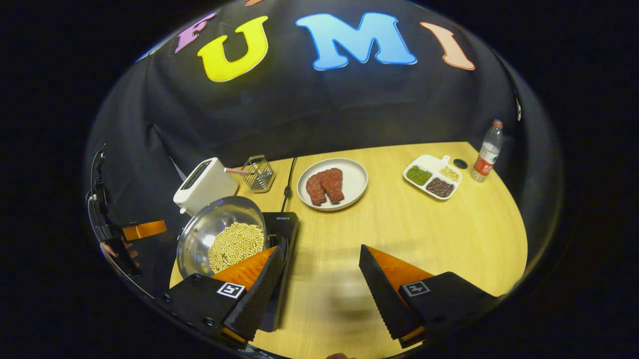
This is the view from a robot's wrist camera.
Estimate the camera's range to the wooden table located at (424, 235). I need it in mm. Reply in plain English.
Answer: The wooden table located at (424, 235) sits about 280 millimetres away.
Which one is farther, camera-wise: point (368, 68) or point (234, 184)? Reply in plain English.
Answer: That's point (234, 184).
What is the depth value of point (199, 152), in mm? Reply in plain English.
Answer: Somewhere near 617 millimetres.
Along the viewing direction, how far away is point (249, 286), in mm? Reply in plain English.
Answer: 74 millimetres, roughly.
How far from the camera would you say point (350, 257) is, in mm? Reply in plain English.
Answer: Point (350, 257) sits about 299 millimetres away.
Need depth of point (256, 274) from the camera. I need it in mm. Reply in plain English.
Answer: 92 millimetres or so.
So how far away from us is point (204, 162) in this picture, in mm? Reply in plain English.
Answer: It's about 493 millimetres away.
